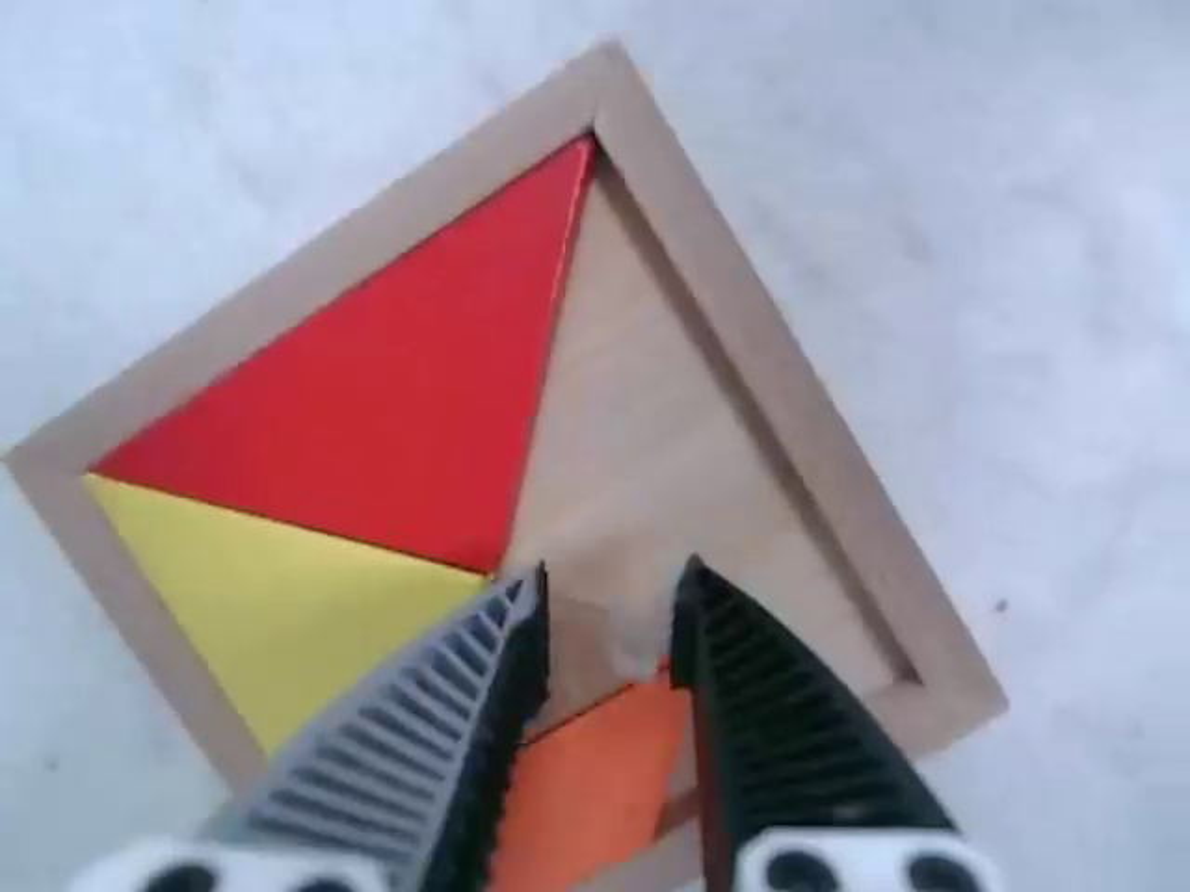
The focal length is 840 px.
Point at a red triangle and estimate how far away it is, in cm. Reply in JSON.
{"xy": [378, 426], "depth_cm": 13.0}
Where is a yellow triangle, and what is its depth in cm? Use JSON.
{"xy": [287, 608], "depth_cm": 13.6}
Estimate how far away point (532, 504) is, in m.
0.138
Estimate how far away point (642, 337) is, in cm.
13.3
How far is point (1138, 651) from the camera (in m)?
0.137
